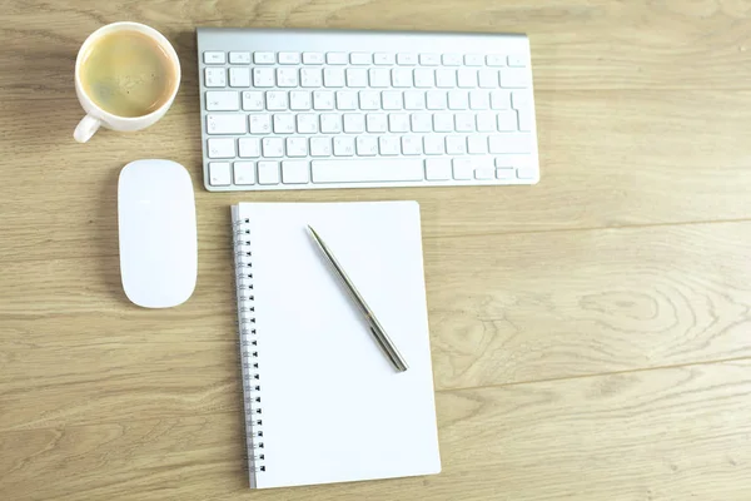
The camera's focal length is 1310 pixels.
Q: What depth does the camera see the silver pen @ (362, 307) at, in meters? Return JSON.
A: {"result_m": 1.039}
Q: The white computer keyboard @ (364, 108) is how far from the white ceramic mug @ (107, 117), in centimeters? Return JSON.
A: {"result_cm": 21.1}
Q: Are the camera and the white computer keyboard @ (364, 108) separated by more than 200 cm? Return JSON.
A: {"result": false}
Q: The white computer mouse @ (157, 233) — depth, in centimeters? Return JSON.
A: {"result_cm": 100.4}
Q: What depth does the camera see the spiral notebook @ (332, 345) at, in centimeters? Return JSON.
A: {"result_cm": 103.2}
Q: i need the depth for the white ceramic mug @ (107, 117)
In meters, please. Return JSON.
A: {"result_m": 0.984}
